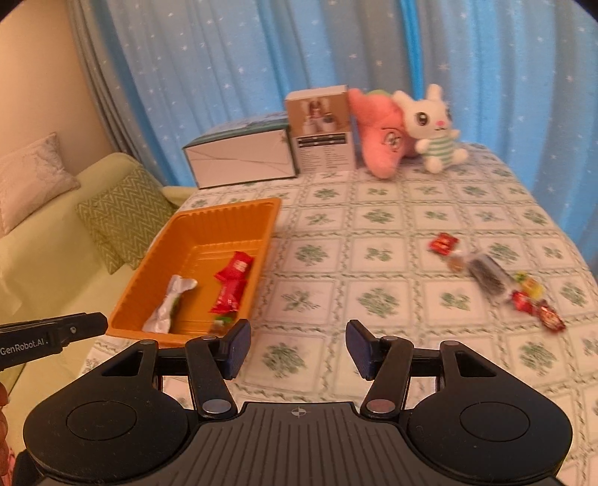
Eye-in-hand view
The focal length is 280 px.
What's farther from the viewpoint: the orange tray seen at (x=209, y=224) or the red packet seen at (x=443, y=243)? the orange tray
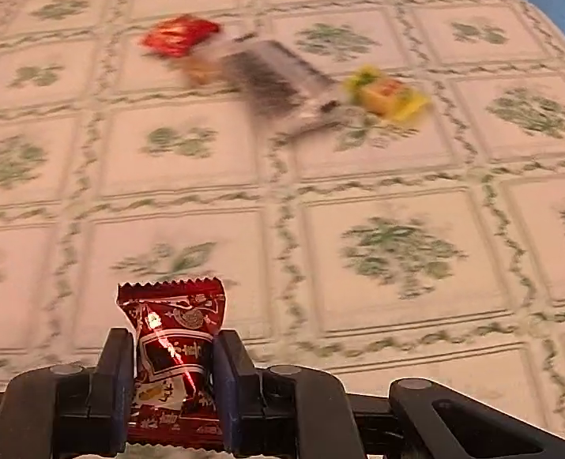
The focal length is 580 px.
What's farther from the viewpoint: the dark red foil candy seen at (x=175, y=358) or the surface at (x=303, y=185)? the surface at (x=303, y=185)
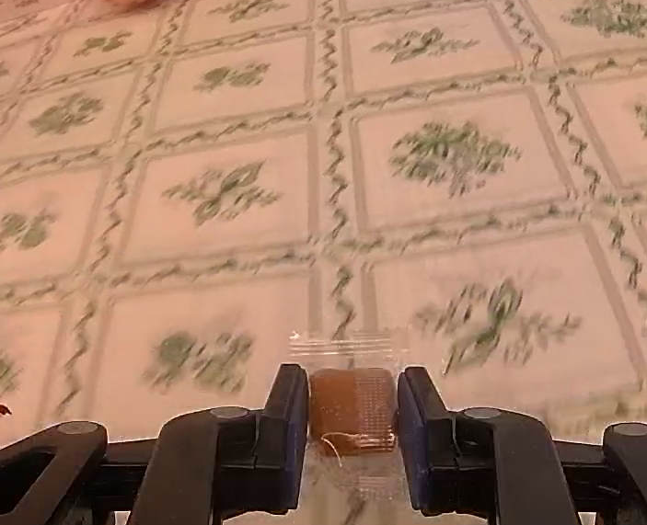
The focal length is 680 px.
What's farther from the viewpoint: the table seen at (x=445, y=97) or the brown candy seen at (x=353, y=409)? the table
